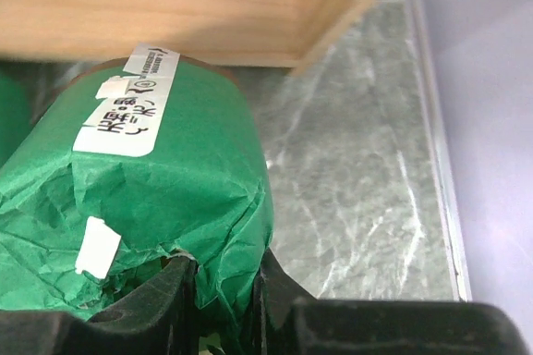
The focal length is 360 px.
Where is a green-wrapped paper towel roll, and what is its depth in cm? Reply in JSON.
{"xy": [195, 197], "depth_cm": 10.9}
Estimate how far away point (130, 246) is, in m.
0.112
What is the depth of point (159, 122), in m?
0.122
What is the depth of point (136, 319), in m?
0.074
